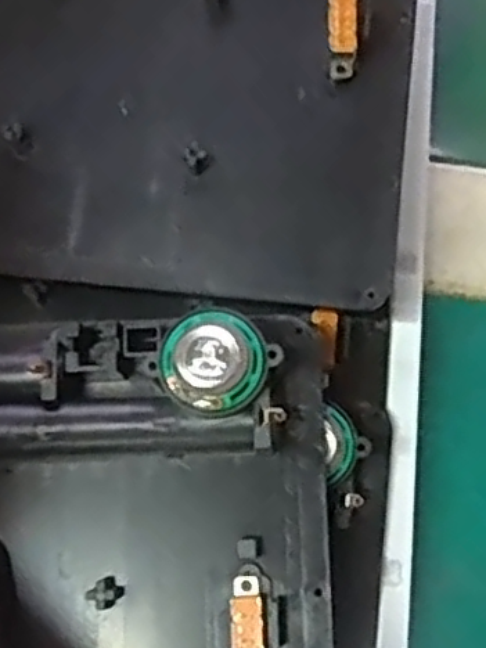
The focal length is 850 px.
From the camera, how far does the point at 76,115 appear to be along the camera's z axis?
0.21 metres

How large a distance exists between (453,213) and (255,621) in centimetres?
13.5

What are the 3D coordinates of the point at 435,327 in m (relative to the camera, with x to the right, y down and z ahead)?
(0.054, 0.001, 0.238)

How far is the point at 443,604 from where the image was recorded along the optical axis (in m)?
0.22

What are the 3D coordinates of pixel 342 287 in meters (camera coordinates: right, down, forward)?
(0.023, -0.008, 0.194)

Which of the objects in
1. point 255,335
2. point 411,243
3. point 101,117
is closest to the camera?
point 255,335

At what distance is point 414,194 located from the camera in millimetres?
229

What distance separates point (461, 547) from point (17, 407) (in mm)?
123

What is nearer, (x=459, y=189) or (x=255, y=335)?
(x=255, y=335)

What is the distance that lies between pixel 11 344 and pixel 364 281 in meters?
0.08

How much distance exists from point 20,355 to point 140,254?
3.6cm

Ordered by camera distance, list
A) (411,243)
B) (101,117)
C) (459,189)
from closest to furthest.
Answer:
(101,117)
(411,243)
(459,189)

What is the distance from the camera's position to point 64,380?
0.18 meters

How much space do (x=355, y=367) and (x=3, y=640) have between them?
10.5 cm

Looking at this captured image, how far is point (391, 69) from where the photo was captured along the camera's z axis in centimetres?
20.8

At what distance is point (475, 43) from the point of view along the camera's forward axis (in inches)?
10.75

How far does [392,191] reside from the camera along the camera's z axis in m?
0.20

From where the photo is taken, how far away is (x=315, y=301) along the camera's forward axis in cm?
19.3

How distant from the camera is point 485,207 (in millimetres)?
250

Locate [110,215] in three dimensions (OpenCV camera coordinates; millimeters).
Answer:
(-31, -25, 201)

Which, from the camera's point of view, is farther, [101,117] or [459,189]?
[459,189]

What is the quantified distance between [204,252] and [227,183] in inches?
0.70
